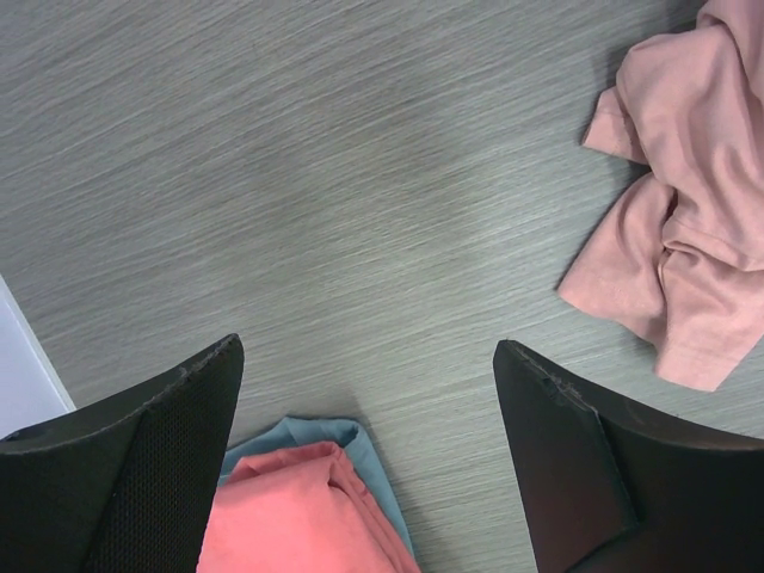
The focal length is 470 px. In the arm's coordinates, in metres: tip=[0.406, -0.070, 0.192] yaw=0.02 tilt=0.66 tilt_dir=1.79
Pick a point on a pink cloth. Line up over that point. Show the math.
Pink cloth: pixel (670, 267)
Spot straight below the gripper: (413, 256)
Gap right in the picture: about 0.157 m
Gap up in the picture: about 0.000 m
Picture right, in the arm's axes = (cos(yaw), sin(yaw)) = (cos(0.02), sin(0.02)) = (1.000, 0.020)
Picture up, in the arm's axes = (-sin(yaw), cos(yaw)) = (-0.020, 1.000)
Move = gap right * picture right + gap up * picture up = 0.157 * (1.000, 0.020) + 0.000 * (-0.020, 1.000) = (0.157, 0.003) m
Target = tip + move = (0.406, -0.070) + (0.157, 0.003) = (0.563, -0.067) m
Length of the move = sqrt(0.157^2 + 0.003^2) = 0.157 m
Lined up before the move (within 0.02 m)? 0.157 >= 0.02, so no
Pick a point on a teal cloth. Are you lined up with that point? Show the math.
Teal cloth: pixel (293, 432)
Spot straight below the gripper: (413, 256)
Gap right in the picture: about -0.089 m
Gap up in the picture: about -0.136 m
Picture right, in the arm's axes = (cos(yaw), sin(yaw)) = (cos(0.02), sin(0.02)) = (1.000, 0.020)
Picture up, in the arm's axes = (-sin(yaw), cos(yaw)) = (-0.020, 1.000)
Move = gap right * picture right + gap up * picture up = -0.089 * (1.000, 0.020) + (-0.136) * (-0.020, 1.000) = (-0.086, -0.138) m
Target = tip + move = (0.406, -0.070) + (-0.086, -0.138) = (0.320, -0.208) m
Length of the move = sqrt((-0.086)^2 + (-0.138)^2) = 0.163 m
Lined up (within 0.02 m)? 0.163 >= 0.02, so no
